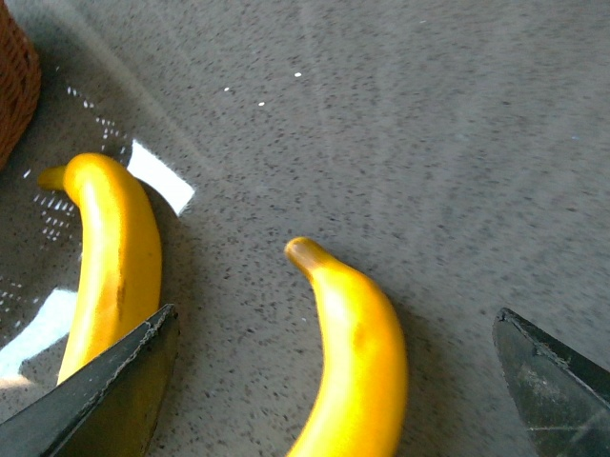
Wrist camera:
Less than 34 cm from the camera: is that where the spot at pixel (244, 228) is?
yep
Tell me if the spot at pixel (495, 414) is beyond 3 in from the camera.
yep
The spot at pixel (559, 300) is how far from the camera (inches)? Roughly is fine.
7
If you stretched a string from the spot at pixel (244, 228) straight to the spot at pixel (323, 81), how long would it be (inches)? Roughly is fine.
4
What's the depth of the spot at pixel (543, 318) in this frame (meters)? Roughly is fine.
0.19
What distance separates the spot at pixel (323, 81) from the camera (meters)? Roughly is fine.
0.25
